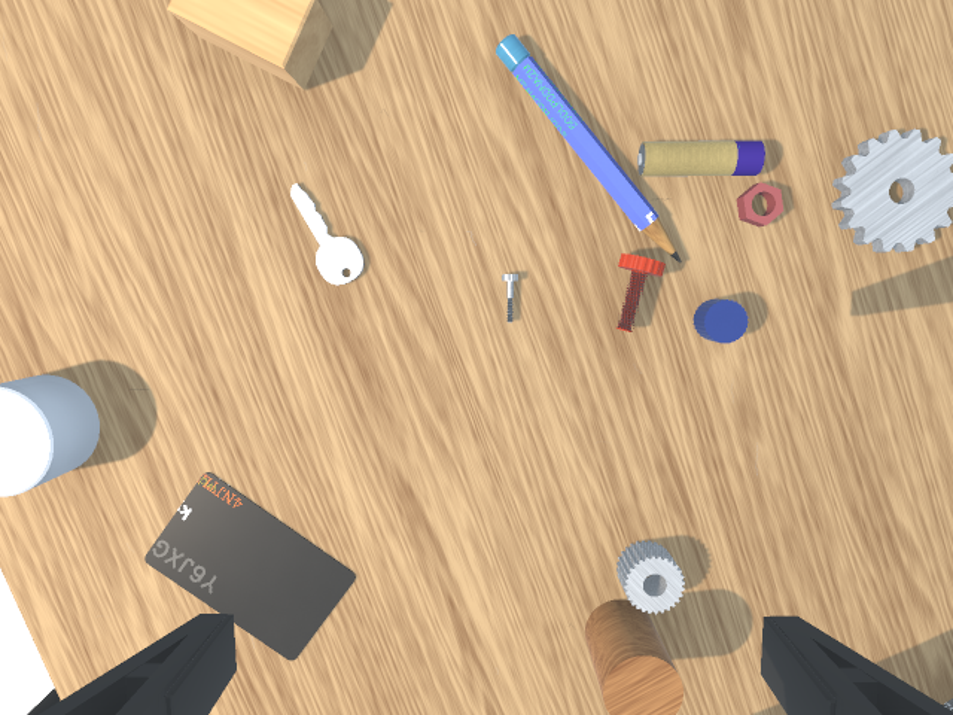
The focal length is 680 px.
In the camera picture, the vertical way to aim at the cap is up.
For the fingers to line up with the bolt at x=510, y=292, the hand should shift 0.7 cm right.
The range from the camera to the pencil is 28.6 cm.
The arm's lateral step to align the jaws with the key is 7.3 cm left.
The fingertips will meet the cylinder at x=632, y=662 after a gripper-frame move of 5.5 cm right, 10.1 cm down and 16.0 cm forward.
